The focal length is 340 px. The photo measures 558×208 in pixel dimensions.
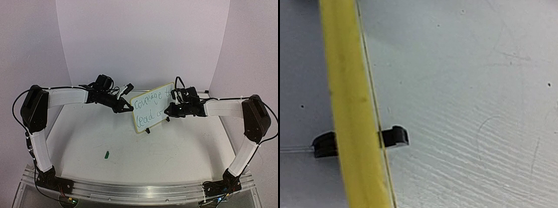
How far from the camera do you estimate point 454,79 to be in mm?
323

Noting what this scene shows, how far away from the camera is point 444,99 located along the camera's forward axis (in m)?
0.31

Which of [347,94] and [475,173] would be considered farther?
[475,173]

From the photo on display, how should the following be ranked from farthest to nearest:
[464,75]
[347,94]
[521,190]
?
[464,75], [521,190], [347,94]

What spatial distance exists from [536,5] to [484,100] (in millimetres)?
177

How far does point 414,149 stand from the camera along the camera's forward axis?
284mm

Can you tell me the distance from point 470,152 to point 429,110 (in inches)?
2.11

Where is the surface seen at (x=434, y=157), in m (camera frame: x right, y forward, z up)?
(0.013, 0.287, -0.046)

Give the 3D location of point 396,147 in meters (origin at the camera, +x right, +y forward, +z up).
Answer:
(-0.019, 0.278, -0.036)

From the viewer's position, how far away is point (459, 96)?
12.54 inches

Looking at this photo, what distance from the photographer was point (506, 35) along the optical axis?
0.37 metres

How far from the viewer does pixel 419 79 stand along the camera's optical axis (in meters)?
0.31

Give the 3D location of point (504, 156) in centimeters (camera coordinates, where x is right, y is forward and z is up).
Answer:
(8.1, 31.4, -5.1)

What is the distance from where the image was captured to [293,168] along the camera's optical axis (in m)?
0.24

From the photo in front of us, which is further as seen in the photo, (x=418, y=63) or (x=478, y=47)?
(x=478, y=47)

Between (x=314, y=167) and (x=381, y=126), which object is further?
(x=381, y=126)

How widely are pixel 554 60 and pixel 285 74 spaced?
303mm

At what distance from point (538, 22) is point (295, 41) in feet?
0.96

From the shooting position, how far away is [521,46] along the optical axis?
37.5cm

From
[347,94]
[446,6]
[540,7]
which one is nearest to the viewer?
[347,94]

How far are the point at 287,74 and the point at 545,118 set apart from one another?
0.859ft

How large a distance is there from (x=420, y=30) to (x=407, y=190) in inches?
6.13

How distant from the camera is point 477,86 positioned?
0.33 meters
